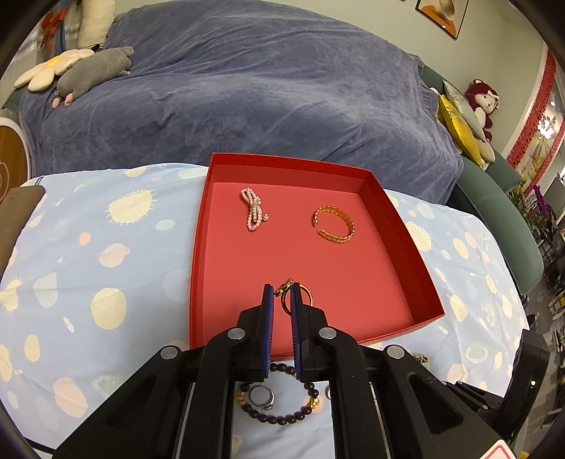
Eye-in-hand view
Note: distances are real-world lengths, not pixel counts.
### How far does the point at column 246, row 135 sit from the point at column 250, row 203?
495 mm.

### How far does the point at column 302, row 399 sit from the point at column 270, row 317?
123 mm.

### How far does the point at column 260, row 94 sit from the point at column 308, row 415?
805 mm.

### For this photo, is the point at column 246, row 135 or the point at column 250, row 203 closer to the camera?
The point at column 250, row 203.

